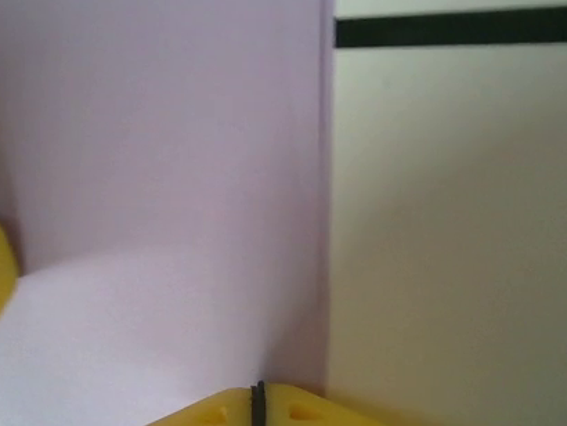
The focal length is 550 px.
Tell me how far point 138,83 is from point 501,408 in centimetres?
7.3

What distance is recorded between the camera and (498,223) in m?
0.068

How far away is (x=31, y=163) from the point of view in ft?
0.361

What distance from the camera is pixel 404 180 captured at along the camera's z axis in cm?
7.3

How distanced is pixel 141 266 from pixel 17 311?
0.159 ft

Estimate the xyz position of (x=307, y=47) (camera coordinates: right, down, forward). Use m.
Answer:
(0.003, -0.023, 0.075)

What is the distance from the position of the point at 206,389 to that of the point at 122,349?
21 mm

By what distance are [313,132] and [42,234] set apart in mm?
69

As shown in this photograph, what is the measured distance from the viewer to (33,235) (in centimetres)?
11.6

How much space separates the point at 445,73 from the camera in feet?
0.219

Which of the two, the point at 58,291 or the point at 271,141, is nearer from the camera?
the point at 271,141

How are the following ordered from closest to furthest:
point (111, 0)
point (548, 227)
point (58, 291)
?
1. point (548, 227)
2. point (111, 0)
3. point (58, 291)

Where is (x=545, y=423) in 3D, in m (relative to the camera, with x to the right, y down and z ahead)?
(0.033, 0.027, 0.071)

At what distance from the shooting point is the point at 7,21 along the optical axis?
10.3 centimetres

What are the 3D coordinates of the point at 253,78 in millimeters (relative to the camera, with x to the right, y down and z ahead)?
(-4, -20, 79)

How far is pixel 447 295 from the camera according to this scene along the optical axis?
7.4 centimetres

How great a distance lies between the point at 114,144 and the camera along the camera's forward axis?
9.6cm

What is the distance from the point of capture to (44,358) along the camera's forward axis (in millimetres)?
126

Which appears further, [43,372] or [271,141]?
[43,372]

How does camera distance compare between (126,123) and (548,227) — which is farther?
(126,123)

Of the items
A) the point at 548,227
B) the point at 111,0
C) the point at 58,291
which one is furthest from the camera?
the point at 58,291
